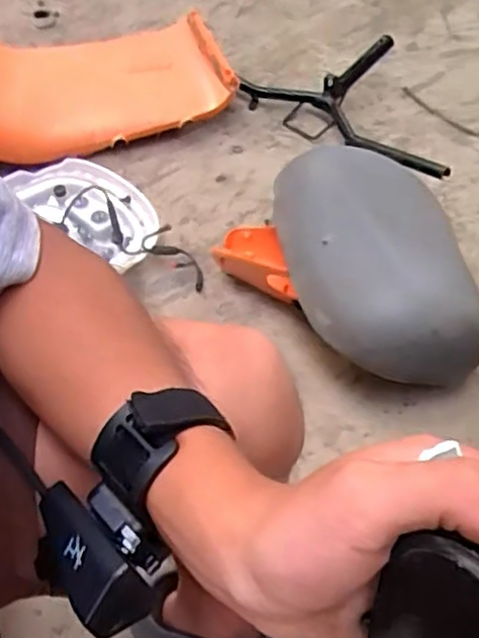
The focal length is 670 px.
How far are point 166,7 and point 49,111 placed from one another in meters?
0.44

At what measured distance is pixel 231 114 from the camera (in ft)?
3.93

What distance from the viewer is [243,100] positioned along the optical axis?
3.998ft

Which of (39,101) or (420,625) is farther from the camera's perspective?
(39,101)

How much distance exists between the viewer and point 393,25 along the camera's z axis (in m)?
1.41

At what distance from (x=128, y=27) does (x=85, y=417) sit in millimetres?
1212

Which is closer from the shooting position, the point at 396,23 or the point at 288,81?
the point at 288,81

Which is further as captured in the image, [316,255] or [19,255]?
[316,255]

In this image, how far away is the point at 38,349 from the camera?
328 mm

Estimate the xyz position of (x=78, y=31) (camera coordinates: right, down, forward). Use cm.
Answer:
(-32.5, -58.0, 130.9)

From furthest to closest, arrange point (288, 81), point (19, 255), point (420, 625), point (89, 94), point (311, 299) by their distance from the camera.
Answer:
point (288, 81) → point (89, 94) → point (311, 299) → point (19, 255) → point (420, 625)

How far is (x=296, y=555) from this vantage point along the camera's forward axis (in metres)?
0.22

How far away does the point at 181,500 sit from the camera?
0.27m

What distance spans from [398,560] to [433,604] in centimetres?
1.5

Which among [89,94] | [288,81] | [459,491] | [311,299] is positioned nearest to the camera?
[459,491]

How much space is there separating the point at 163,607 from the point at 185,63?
2.776 ft

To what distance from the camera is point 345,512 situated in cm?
21.2

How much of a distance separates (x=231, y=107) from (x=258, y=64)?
6.50 inches

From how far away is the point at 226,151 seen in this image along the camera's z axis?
115.7 centimetres

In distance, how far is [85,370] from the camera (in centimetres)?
31.3

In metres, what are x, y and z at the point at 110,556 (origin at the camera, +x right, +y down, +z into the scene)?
(-0.054, 0.099, 0.283)

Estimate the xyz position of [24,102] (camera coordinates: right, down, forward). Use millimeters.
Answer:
(-376, -379, 1136)

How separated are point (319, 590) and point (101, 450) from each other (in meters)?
0.12
